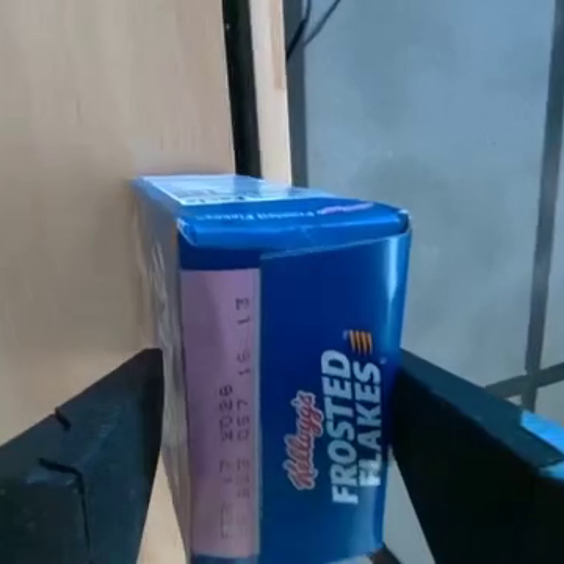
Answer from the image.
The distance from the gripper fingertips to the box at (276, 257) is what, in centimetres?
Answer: approximately 3.5 cm
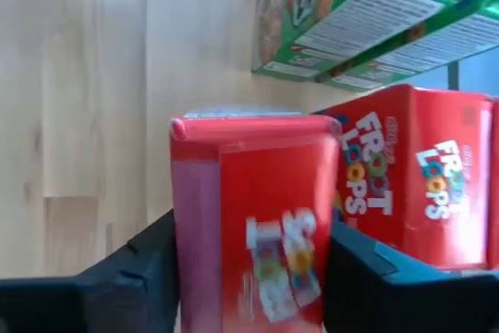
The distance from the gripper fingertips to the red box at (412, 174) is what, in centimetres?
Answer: approximately 6.2 cm
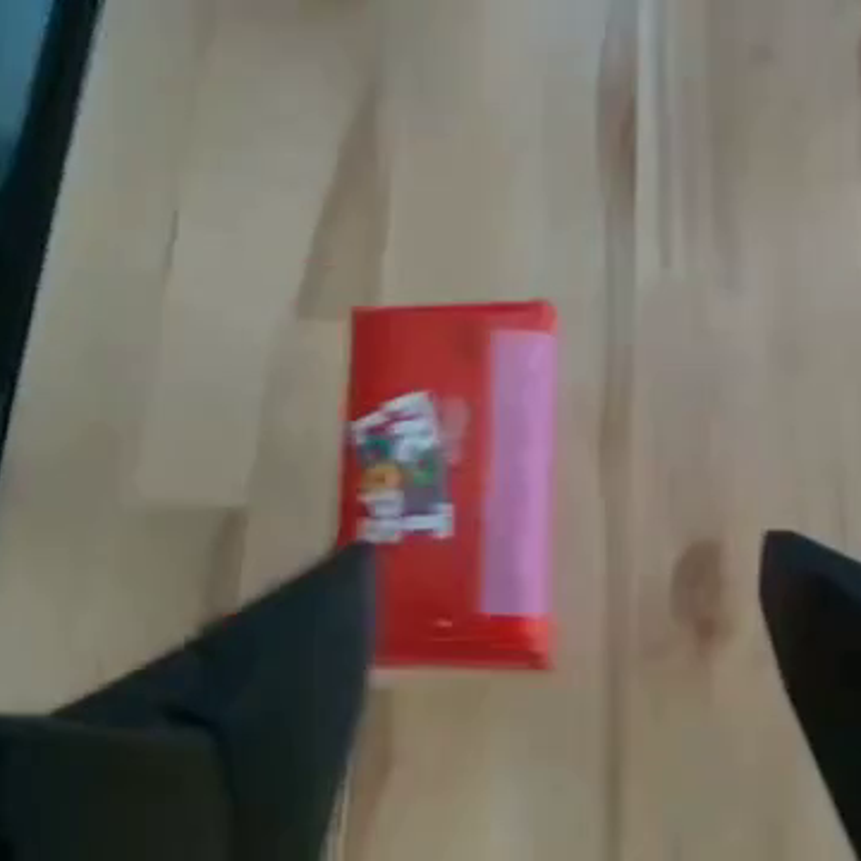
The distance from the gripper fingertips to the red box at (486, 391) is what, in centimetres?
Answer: approximately 5.3 cm
